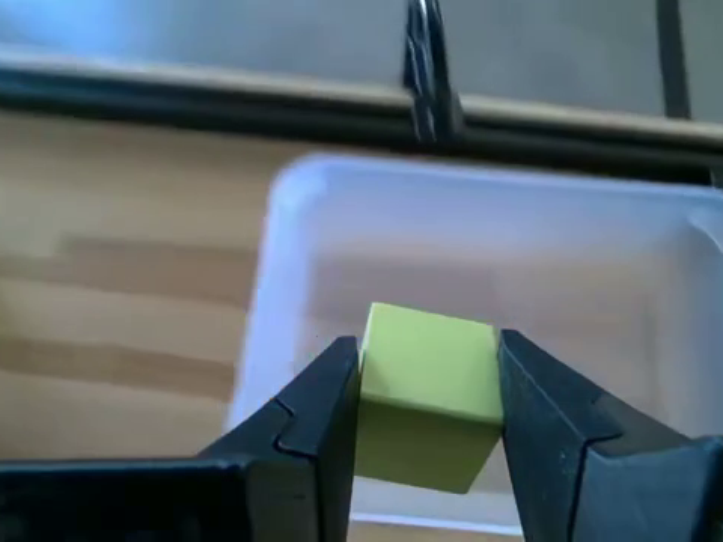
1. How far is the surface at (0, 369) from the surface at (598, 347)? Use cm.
Looks like 28.6 centimeters.
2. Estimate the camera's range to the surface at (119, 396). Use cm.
Around 22.9 centimeters.
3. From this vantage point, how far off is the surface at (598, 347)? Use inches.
Close to 9.2 inches.
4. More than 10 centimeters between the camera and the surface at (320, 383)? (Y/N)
N.
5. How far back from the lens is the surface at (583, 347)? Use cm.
23.4 centimeters.
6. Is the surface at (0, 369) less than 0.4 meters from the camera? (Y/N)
Y.
